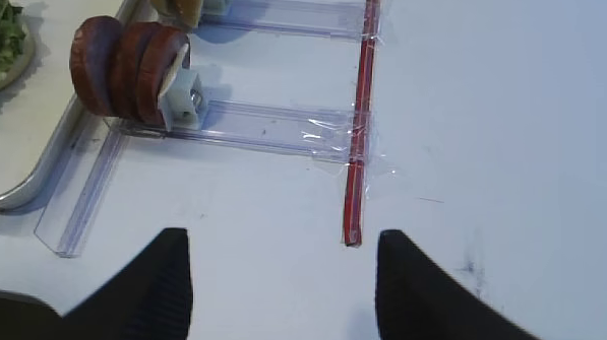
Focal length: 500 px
(1) To reach the tray at (13, 136) from the image centre, should the gripper move towards or away from the image's left edge?
Solution: towards
(2) From the camera's view, to which side is the long red strip displaced from the gripper, left or right?
Solution: right
